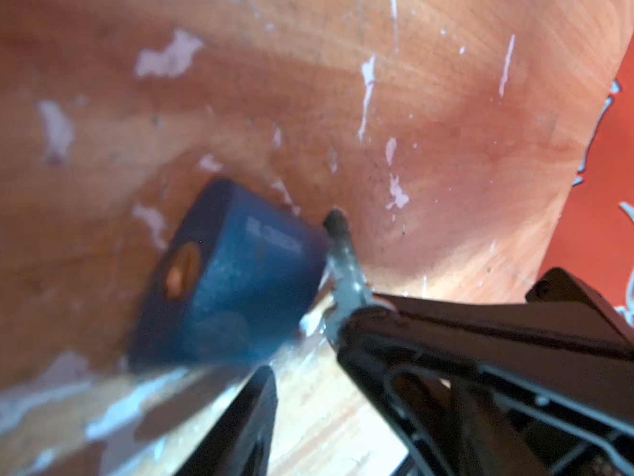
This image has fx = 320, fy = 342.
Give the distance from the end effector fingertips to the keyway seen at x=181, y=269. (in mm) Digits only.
60
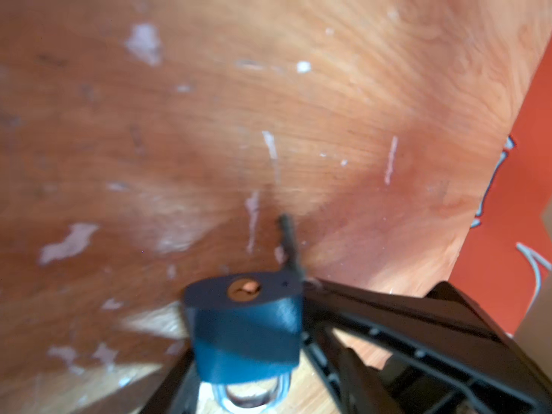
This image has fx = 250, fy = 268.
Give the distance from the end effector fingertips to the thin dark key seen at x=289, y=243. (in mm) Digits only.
45
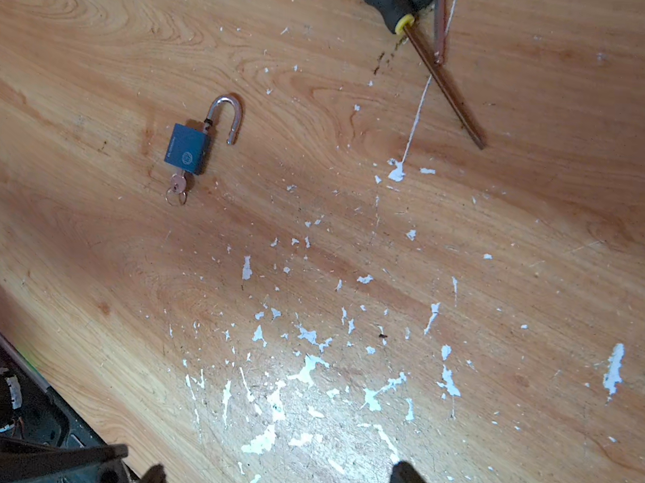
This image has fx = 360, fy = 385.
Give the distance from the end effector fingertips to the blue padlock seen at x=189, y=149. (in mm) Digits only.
290
